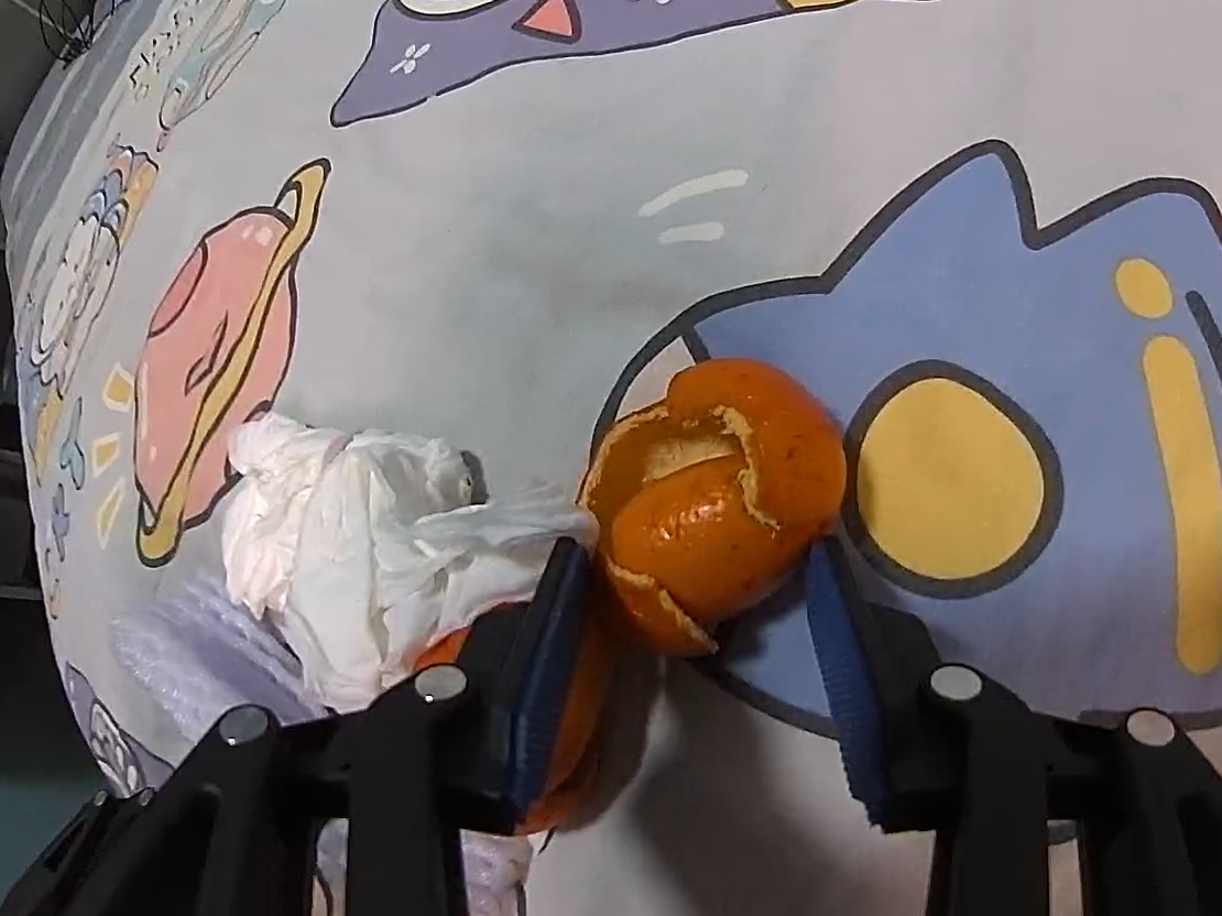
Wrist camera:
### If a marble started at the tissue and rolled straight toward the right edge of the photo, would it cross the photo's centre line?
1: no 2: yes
2

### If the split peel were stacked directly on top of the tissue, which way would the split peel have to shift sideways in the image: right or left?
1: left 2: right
1

